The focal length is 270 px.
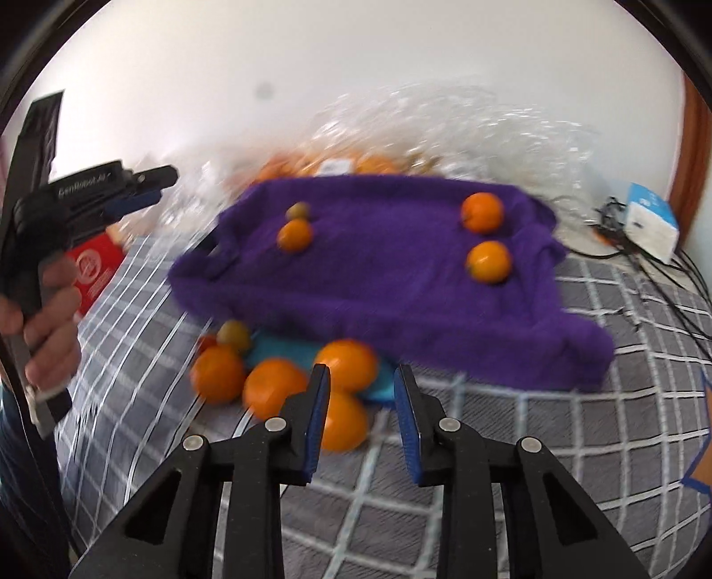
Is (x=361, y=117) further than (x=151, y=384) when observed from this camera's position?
Yes

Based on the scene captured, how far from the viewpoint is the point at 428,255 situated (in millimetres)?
234

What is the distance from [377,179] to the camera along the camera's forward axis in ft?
0.985

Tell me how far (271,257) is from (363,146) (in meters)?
0.235

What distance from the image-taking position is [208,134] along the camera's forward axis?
18.20 inches

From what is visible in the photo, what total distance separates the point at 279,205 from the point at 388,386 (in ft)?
0.897

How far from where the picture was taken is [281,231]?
253 millimetres

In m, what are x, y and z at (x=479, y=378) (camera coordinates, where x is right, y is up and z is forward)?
(0.073, -0.047, 0.155)

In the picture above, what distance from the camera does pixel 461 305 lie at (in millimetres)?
192

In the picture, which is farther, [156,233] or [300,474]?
[156,233]

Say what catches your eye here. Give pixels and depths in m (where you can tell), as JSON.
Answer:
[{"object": "purple towel", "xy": [378, 272], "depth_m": 0.227}, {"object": "red box", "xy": [96, 267]}, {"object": "small yellow-green fruit", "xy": [299, 209], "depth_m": 0.291}]

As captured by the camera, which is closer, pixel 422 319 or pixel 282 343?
pixel 422 319

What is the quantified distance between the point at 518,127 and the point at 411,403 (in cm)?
37.3

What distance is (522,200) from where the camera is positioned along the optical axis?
239 mm

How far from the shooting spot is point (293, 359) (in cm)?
18.3

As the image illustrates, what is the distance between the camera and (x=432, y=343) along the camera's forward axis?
0.154 metres

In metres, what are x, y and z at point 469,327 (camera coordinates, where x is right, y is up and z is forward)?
(0.059, -0.013, 0.141)

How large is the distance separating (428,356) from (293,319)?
9.1 cm
